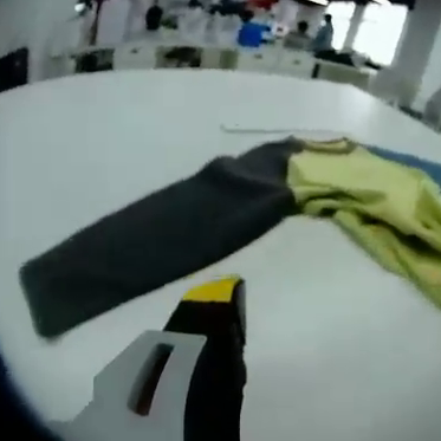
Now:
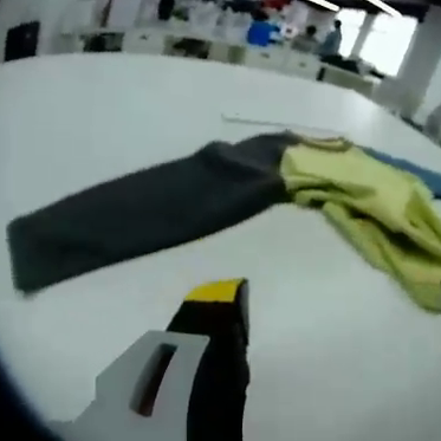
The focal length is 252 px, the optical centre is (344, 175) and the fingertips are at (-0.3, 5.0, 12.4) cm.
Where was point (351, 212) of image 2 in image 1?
[363, 218]
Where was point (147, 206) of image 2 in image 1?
[157, 234]
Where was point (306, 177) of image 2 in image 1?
[315, 187]
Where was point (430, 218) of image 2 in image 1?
out of view
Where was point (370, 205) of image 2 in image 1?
[382, 209]
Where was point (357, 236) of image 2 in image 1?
[371, 243]
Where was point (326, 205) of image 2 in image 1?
[338, 213]
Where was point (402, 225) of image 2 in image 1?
[414, 227]
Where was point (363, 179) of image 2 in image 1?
[372, 183]
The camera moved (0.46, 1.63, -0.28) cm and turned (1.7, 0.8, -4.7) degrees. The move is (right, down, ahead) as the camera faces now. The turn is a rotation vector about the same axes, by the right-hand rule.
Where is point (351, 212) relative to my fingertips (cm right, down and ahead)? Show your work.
Match in image 1: (363, 218)
Lens distortion: small
Without the rotation = (363, 218) rotated by (-1.7, -0.8, 4.7) degrees = (356, 227)
Shift in y = 227 - 212 = 15 px
Pixels from centre = 227 - 175 = 52 px
Depth = (focal length · move down - pixels from centre · move ahead) / shift = (252 · 1.63 - 52 · (-0.28)) / 15 = (410.76 - (-14.56)) / 15 = 425.32 / 15 = 28.4 cm
Right of the camera = (x - centre x) · depth / focal length = (351 - 344) · 28.4 / 252 = 0.8 cm
Down from the camera = (y - centre y) · depth / focal length = (212 - 175) · 28.4 / 252 = 4.2 cm
Offset = (right, down, depth) - fingertips = (0.8, 4.2, 28.4) - (-0.3, 5.0, 12.4) = (1.1, -0.8, 16.0) cm
Between the fingers? no
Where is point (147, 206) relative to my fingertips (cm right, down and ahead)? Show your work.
Match in image 1: (157, 234)
Lens distortion: too large to triangulate
Depth ≈ 18.0 cm
Right of the camera ≈ -18.4 cm
Down from the camera ≈ 2.9 cm
Offset = (right, down, depth) - fingertips = (-18.4, 2.9, 18.0) - (-0.3, 5.0, 12.4) = (-18.1, -2.1, 5.6) cm
Between the fingers? no
